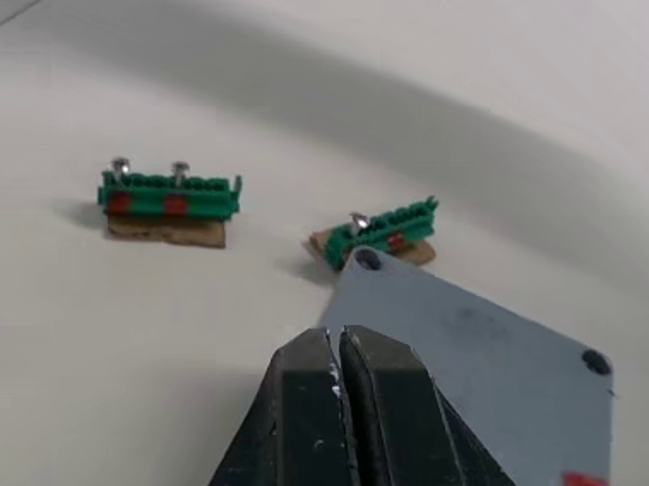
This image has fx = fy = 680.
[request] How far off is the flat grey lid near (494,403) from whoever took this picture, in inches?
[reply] That's 5.7 inches.
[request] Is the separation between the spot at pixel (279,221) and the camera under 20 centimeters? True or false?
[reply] false
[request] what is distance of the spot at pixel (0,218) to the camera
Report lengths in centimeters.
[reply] 20.7 centimeters.
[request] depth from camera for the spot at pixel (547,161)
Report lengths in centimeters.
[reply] Approximately 31.8 centimeters.
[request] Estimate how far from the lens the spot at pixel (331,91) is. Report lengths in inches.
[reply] Its depth is about 12.1 inches.
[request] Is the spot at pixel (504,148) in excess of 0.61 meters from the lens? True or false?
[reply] false
